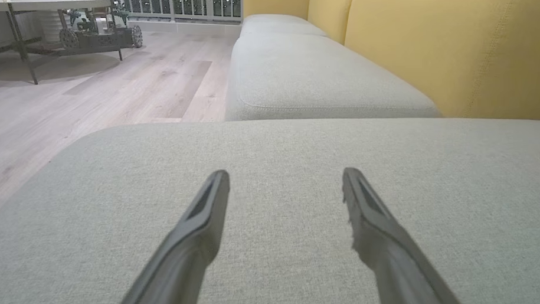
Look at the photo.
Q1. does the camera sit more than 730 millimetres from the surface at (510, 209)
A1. nope

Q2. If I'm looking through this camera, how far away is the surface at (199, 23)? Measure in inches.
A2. 147.4 inches

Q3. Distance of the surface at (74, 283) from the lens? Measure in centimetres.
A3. 22.6 centimetres

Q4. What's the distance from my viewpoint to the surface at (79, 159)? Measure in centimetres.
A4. 39.4 centimetres

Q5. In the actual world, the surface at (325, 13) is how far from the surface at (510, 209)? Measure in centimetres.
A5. 203.9 centimetres

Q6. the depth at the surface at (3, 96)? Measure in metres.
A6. 1.588 metres

